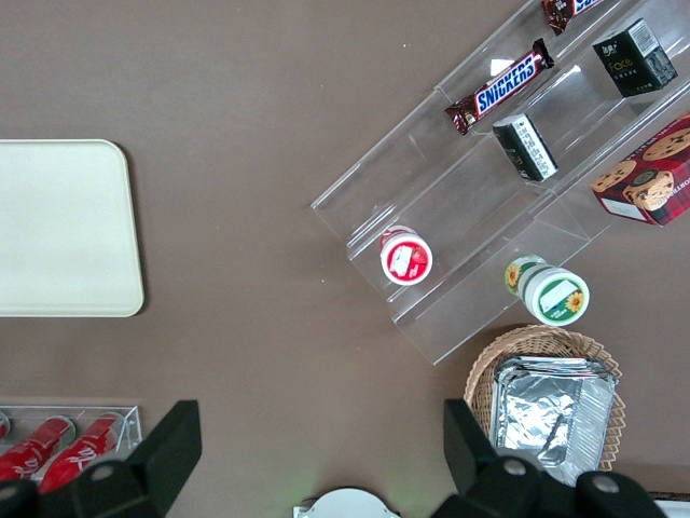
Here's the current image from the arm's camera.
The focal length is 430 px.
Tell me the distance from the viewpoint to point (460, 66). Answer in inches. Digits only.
21.2
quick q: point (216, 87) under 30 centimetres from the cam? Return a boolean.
false
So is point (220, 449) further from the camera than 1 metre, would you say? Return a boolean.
false
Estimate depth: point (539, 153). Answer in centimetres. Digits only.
42.6
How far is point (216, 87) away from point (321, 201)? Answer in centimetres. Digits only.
19.8
